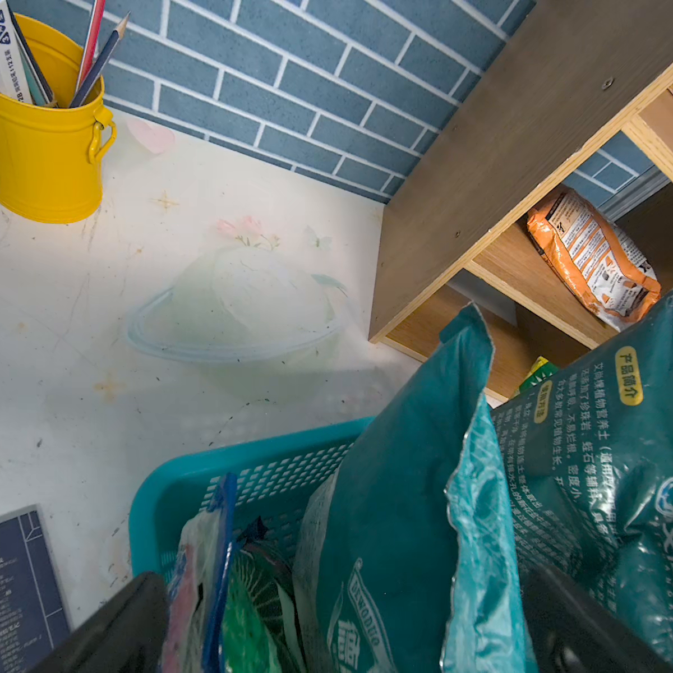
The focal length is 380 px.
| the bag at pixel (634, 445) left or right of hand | right |
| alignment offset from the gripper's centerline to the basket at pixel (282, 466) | left: 2.0 inches, down: 4.3 inches |
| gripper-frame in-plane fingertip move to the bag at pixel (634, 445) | right: 5.1 inches, down: 0.8 inches |
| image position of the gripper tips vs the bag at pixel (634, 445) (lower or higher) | lower |
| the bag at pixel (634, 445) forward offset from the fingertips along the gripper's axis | 2.9 inches |
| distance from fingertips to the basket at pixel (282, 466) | 7.9 inches |
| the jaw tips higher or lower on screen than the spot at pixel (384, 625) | higher |
